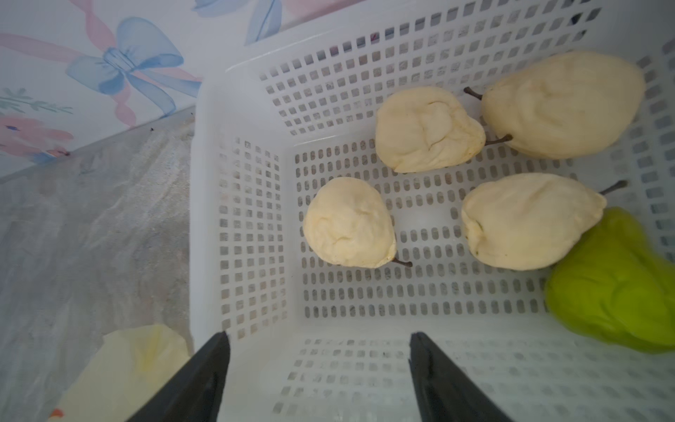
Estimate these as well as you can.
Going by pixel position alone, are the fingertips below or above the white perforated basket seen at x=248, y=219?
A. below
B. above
A
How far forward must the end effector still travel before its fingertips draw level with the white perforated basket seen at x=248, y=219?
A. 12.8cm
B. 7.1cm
A
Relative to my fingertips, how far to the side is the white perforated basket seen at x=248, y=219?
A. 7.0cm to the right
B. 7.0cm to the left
B
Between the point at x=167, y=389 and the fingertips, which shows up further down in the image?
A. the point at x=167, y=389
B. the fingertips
A
